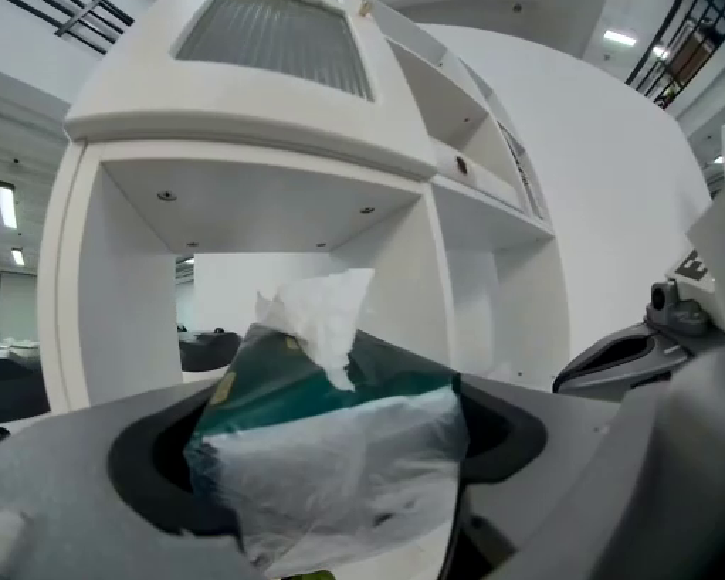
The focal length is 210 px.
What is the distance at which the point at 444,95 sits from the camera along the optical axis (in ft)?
1.232

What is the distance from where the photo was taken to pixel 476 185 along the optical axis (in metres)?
0.264

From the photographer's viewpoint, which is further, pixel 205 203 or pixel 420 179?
pixel 420 179

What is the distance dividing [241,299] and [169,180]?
1.113m

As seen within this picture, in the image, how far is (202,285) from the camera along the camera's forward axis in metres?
1.170

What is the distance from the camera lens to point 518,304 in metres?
0.716

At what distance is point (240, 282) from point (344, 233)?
3.370 feet

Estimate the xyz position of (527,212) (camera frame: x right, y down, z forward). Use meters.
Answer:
(0.386, -0.172, 0.424)

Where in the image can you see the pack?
(331,443)

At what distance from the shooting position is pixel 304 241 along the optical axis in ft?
0.961

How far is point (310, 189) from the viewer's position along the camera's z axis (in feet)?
0.514

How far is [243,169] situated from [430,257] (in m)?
0.173

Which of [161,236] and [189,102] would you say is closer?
[189,102]

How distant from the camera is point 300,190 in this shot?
15.7cm

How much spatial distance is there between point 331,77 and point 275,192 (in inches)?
4.76

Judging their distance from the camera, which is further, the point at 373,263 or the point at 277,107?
the point at 373,263

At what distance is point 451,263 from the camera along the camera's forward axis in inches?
36.05

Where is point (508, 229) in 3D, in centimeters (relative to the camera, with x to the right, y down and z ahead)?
(33.2, -13.1, 43.3)
